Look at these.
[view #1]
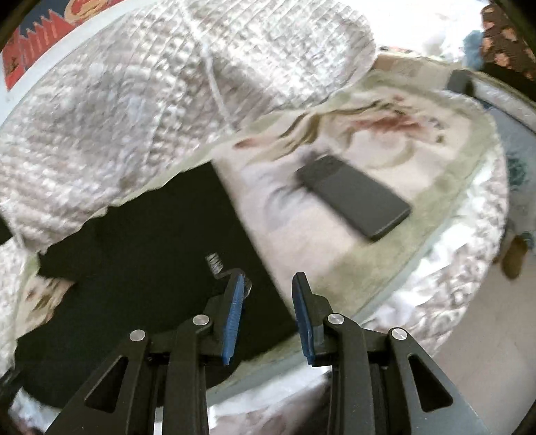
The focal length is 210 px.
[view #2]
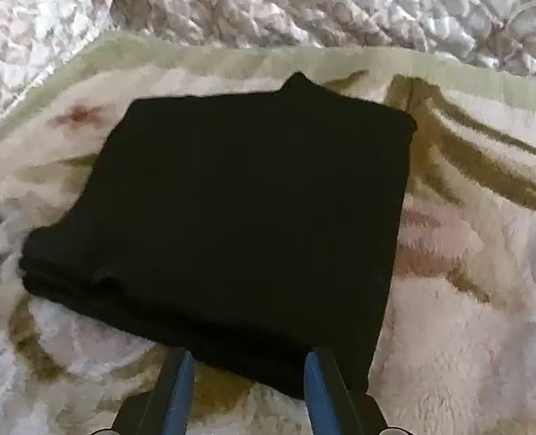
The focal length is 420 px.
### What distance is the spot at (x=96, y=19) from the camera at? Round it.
Roughly 48 centimeters

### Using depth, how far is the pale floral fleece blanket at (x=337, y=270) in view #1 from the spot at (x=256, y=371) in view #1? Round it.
Roughly 12 centimeters

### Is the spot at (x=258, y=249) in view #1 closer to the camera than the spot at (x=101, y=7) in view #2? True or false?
True

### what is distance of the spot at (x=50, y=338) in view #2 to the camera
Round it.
Roughly 20 centimeters

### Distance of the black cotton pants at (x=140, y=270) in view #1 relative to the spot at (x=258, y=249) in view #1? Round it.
Roughly 16 centimeters

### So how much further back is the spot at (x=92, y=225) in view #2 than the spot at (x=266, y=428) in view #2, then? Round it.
Roughly 7 centimeters

